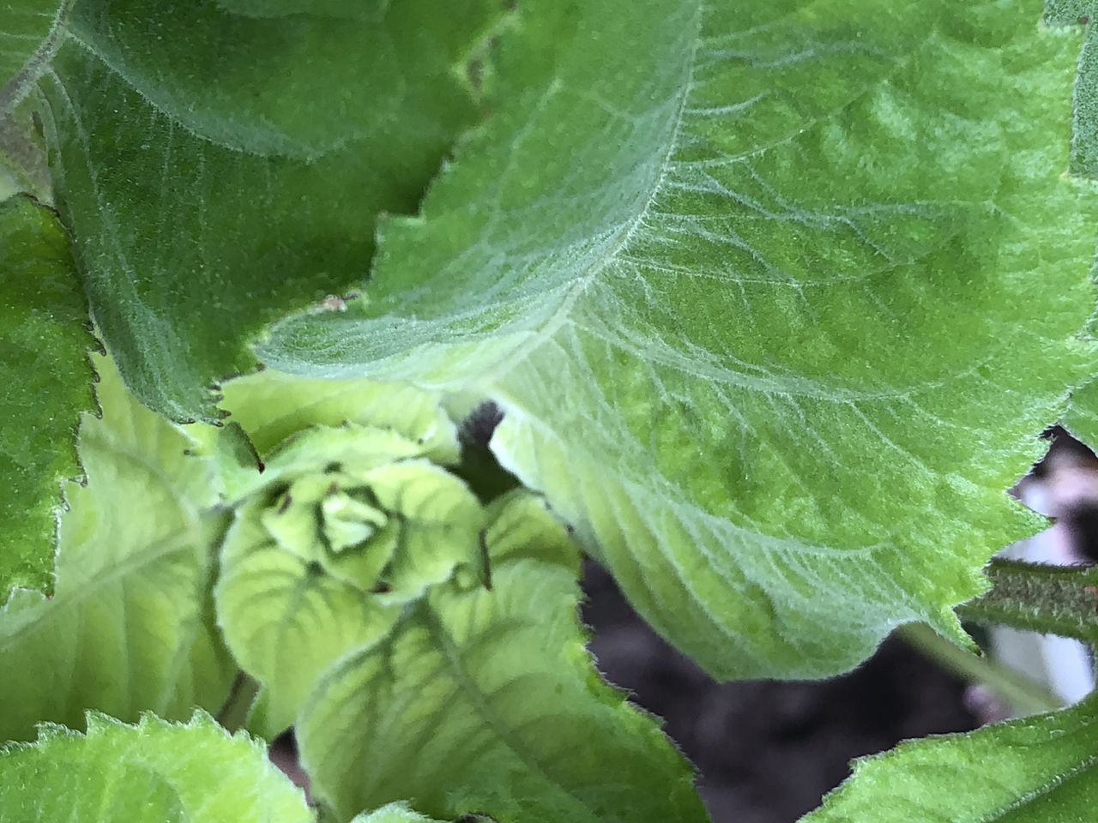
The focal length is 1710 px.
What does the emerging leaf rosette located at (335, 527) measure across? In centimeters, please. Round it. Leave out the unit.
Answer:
4
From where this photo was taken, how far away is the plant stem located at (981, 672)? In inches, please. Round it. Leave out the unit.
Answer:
13
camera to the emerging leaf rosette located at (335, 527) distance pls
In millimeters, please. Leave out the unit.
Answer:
280
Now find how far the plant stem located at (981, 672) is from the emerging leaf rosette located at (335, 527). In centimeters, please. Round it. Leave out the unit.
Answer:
14
